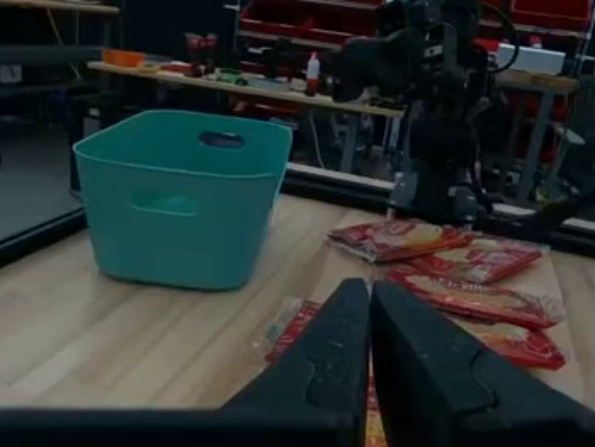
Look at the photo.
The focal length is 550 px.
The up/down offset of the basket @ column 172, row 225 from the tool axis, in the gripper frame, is 12.3 cm down.
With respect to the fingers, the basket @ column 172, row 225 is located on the left.
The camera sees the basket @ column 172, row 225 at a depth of 48.8 cm.
